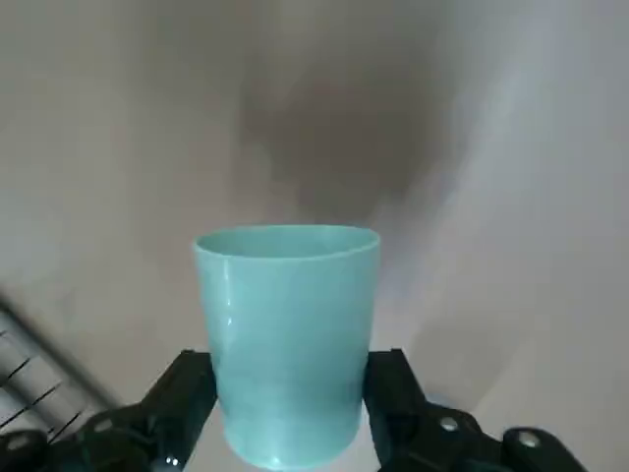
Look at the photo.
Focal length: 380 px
[request] In the actual world, the spot at (377,188) is how far from the spot at (569,362)? Give it in millimetres.
[reply] ~201 millimeters
[request] What is the distance between the camera and the spot at (517,208)? Give it in millimetres.
[reply] Close to 251 millimeters.
[request] At what distance from the camera does the spot at (58,164) appear? Give it in millimetres.
[reply] 330 millimeters from the camera.
[request] What's the front-to-back distance from the spot at (377,188) to the spot at (499,418), relative to the camera? Give it in millimetres.
[reply] Roughly 59 millimeters farther from the camera.
